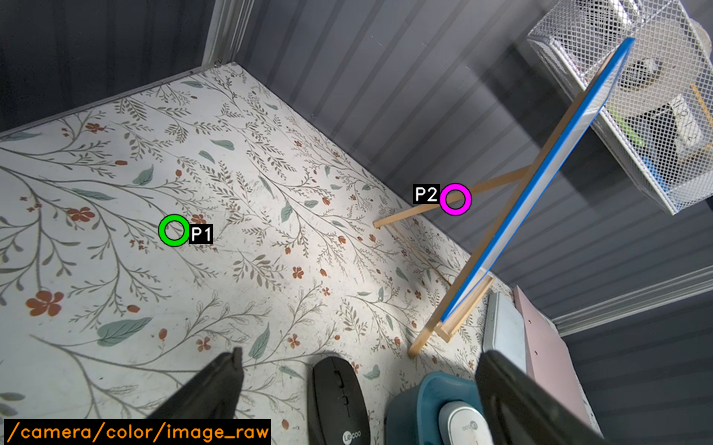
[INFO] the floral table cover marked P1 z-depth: 26.2 cm.
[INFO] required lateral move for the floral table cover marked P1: Left.
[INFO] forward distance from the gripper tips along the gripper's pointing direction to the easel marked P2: 30.1 cm.
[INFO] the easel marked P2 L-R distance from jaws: Right: 15.5 cm.
